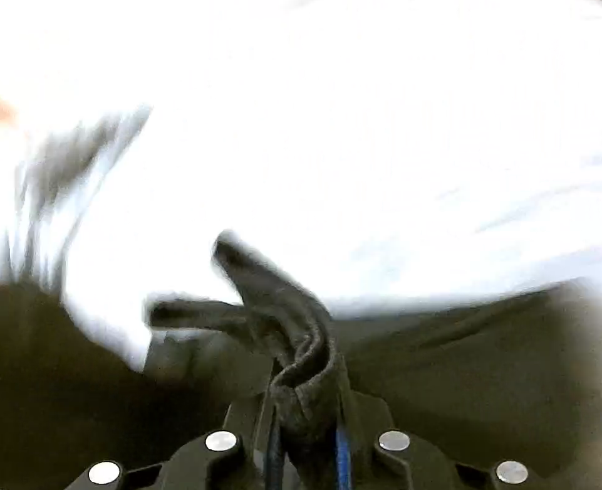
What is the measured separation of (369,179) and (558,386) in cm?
25.7

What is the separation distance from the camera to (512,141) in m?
0.29

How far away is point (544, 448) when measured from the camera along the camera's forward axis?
133mm

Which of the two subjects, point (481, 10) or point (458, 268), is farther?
point (481, 10)

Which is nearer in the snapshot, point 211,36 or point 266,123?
point 266,123

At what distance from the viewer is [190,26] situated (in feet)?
6.54

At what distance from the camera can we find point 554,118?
0.28 meters

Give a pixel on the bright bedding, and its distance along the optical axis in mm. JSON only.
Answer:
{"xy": [435, 142], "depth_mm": 344}

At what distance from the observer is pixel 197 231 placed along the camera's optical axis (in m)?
0.50

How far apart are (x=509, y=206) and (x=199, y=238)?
363 mm

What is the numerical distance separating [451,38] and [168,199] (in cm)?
53.5

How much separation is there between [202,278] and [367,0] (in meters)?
0.93

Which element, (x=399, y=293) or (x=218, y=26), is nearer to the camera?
(x=399, y=293)

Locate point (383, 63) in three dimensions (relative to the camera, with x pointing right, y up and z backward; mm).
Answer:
(124, 280, -540)

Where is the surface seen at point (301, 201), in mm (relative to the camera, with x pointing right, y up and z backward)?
(0, 45, -401)

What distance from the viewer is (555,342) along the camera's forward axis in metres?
0.16

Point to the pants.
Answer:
(297, 349)

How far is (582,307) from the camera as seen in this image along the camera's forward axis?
17.3 centimetres

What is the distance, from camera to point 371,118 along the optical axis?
440 mm
